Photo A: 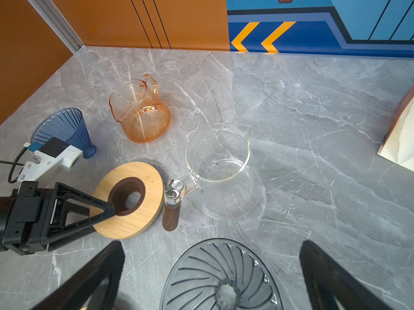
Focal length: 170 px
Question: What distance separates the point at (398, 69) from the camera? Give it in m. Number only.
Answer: 0.33

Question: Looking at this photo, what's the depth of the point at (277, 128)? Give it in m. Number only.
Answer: 0.33

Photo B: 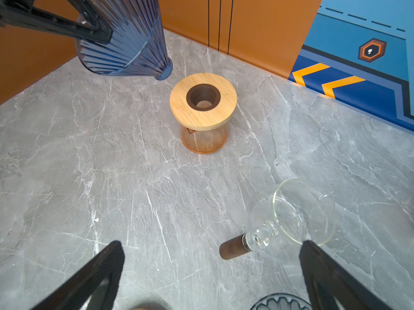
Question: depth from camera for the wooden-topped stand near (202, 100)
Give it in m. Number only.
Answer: 0.33

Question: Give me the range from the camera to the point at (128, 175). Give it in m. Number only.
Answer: 0.35

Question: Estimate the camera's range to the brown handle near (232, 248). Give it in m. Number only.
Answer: 0.23

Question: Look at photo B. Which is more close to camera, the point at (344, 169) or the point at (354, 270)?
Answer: point at (354, 270)

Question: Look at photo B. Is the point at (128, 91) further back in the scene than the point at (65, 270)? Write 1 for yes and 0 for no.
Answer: 1

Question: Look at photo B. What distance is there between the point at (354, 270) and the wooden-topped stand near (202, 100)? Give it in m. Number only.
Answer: 0.37

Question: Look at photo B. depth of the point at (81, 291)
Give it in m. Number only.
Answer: 0.07

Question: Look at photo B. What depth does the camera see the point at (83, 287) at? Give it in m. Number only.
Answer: 0.07

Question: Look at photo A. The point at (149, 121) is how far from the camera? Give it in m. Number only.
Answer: 0.40

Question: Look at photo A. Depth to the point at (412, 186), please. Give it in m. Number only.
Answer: 0.24

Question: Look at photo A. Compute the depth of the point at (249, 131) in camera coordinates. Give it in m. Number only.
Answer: 0.33

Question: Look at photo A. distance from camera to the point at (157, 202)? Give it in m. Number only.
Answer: 0.28

